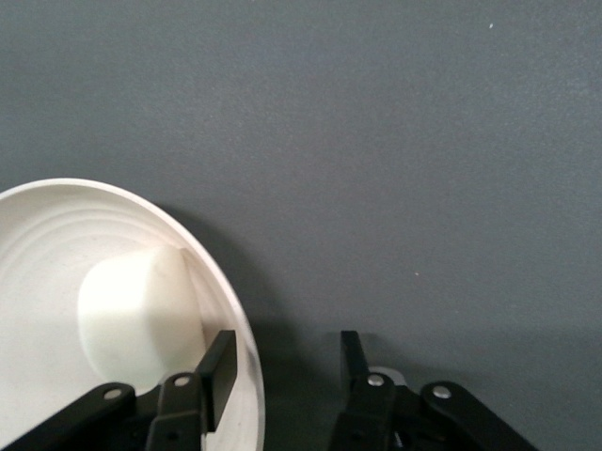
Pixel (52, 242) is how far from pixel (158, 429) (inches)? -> Approximately 5.9 inches.
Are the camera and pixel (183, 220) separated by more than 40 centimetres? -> no
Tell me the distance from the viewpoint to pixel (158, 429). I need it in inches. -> Looks like 3.5 inches.
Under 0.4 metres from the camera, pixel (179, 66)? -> yes
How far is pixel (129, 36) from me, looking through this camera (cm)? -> Roughly 19.0 centimetres.
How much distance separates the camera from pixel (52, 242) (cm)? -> Roughly 19.5 centimetres.
